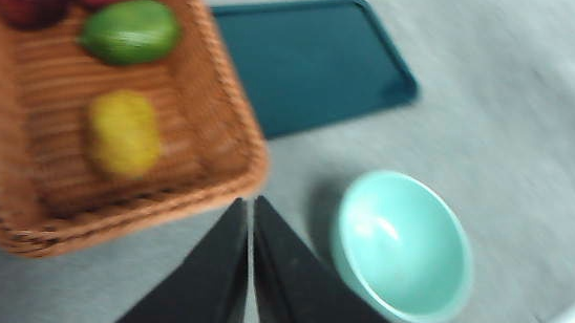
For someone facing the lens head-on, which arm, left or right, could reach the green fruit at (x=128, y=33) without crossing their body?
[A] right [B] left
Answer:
A
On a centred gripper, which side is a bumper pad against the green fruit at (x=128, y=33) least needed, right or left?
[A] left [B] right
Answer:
B
